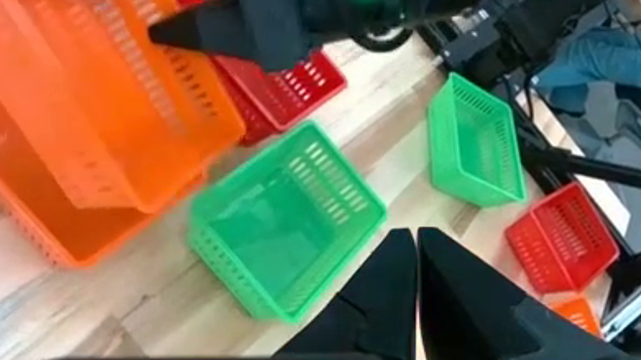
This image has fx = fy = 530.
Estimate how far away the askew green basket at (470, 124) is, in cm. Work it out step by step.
Actual span ≈ 16.8 cm
Edges: (461, 78), (482, 206)
Span in the image = √((482 - 461)² + (206 - 78)²) = 130 px
Depth = focal length × actual span / span in the image = 530 × 16.8 / 130 = 68.5 cm
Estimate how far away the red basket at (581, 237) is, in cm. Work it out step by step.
Actual span ≈ 12.5 cm
Edges: (539, 203), (586, 284)
Span in the image = √((586 - 539)² + (284 - 203)²) = 94 px
Depth = focal length × actual span / span in the image = 530 × 12.5 / 94 = 70.5 cm
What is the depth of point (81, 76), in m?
0.320
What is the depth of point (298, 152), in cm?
49.2
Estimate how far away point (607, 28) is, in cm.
208.6
